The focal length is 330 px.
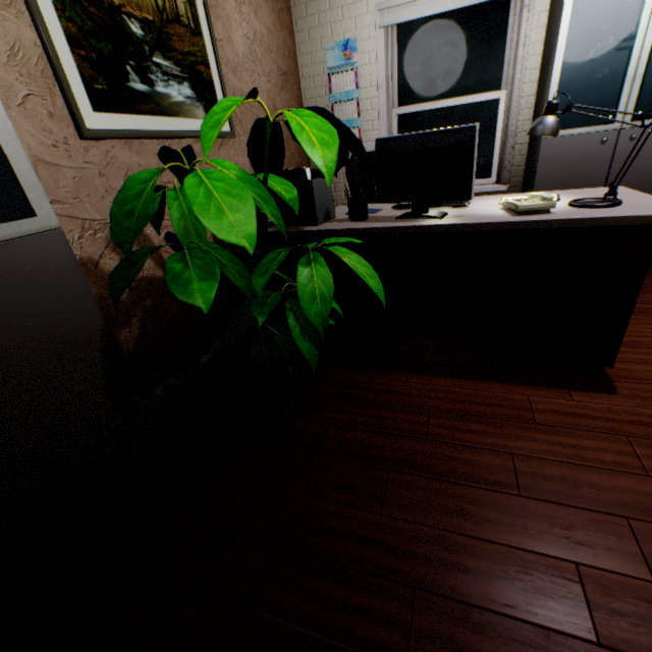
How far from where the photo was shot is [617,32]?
237cm

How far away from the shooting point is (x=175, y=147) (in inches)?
80.7

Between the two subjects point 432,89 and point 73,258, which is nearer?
point 73,258

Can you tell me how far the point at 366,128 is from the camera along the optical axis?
3.64 m

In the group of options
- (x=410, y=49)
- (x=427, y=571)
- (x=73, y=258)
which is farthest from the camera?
(x=410, y=49)

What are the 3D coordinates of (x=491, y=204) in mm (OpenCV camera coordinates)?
(992, -730, 1954)

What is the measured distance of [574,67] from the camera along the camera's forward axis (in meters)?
2.52

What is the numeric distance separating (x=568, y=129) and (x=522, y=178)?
713 mm

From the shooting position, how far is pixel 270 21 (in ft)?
9.82

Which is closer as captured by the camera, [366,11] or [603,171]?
[603,171]

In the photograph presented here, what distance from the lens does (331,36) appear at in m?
3.35

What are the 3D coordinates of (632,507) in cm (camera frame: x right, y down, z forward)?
(111, 66, 118)

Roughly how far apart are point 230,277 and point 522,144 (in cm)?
344

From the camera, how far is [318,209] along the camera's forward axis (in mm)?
1961

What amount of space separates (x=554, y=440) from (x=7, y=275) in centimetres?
208

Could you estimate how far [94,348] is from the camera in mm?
1091

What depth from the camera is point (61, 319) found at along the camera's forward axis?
0.99 meters

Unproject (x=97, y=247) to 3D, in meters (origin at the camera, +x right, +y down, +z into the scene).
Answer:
(-1.14, -0.39, 1.63)

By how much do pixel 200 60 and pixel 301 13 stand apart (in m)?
1.92

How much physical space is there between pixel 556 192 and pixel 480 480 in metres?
1.84

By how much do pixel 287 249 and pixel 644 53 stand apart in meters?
3.13

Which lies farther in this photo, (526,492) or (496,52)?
(496,52)

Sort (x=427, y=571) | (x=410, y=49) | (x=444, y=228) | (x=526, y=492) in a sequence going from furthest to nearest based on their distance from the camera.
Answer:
1. (x=410, y=49)
2. (x=444, y=228)
3. (x=526, y=492)
4. (x=427, y=571)
